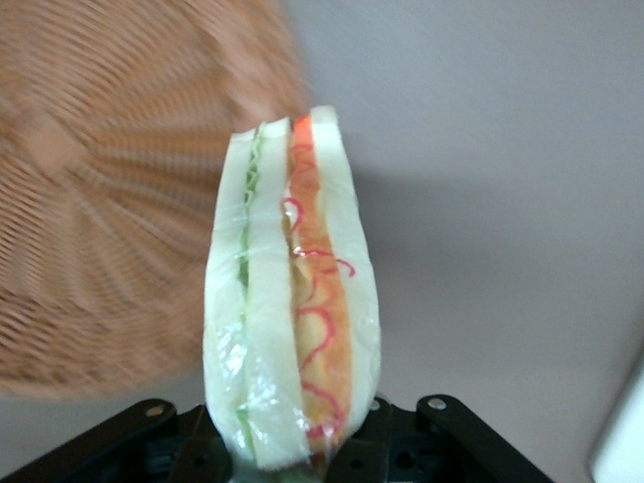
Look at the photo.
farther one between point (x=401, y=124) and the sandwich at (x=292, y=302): point (x=401, y=124)
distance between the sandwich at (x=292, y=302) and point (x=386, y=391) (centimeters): 22
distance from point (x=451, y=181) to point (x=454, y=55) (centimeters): 7
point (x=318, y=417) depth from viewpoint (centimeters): 9
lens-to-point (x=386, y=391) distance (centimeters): 29
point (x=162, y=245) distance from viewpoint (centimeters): 25
